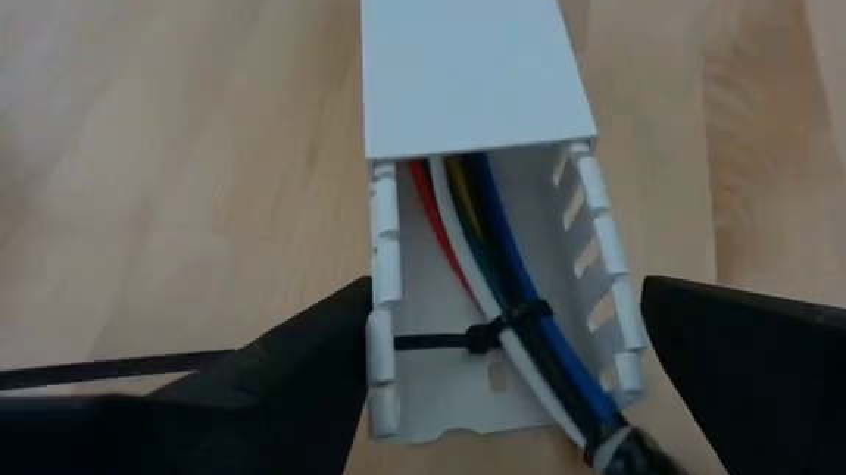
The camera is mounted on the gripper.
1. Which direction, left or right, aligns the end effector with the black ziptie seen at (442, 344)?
left
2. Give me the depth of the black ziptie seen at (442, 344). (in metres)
~0.125 metres
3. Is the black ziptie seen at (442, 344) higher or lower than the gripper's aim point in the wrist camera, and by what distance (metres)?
0.018 metres down
